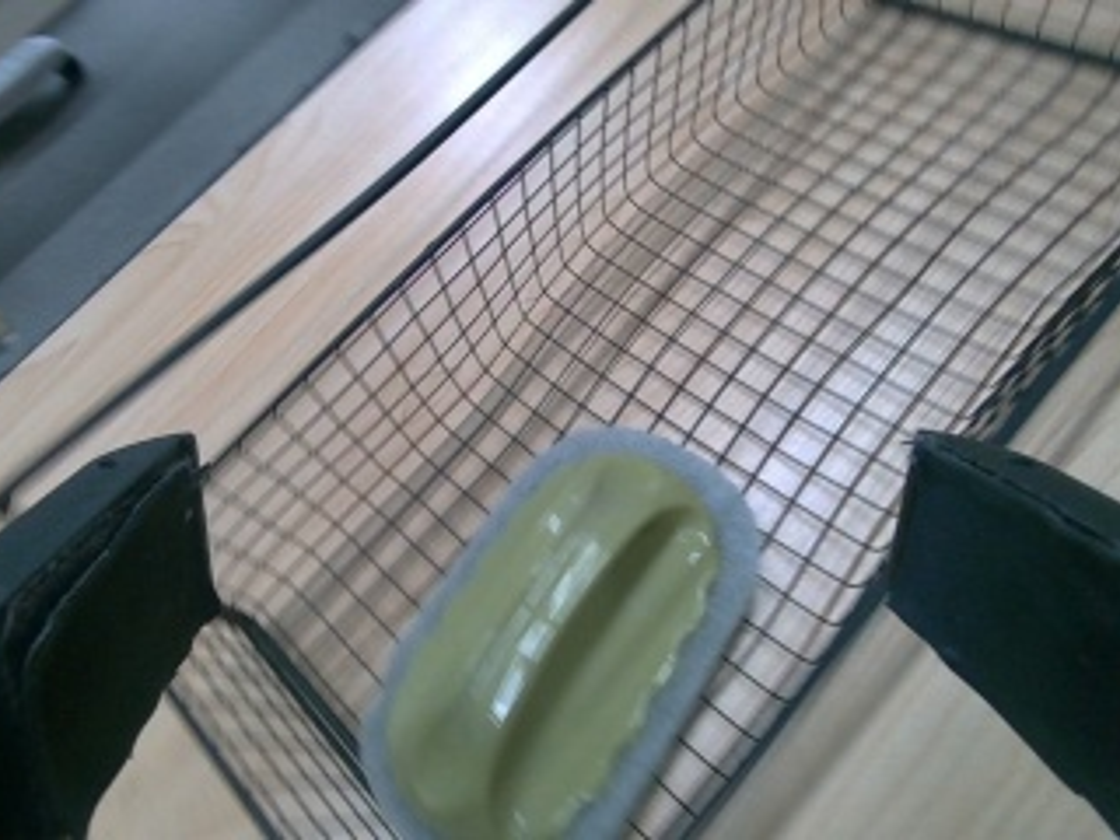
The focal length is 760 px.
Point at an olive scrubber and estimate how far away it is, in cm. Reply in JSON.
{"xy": [558, 645], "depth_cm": 19.1}
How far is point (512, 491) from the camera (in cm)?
24.5
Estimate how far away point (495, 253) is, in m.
0.312
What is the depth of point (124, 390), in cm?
34.0
